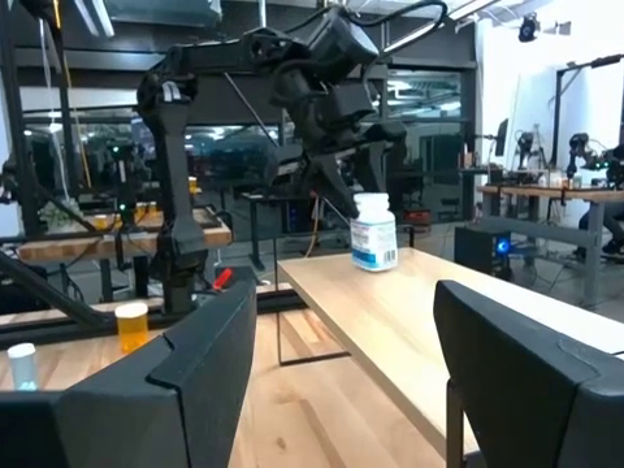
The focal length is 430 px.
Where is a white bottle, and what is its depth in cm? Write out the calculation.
Position in the image: (375, 225)
Endpoints: (371, 194), (375, 271)
Apparent size = √((375 - 371)² + (271 - 194)²) = 77 px
True size ≈ 8.5 cm
Distance from the camera = focal length · true size / apparent size = 430 · 8.5 / 77 = 47.5 cm
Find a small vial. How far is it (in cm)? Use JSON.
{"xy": [22, 351], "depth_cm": 52.0}
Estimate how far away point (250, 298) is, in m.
0.094
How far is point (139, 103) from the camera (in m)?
0.696
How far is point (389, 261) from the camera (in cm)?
47.7
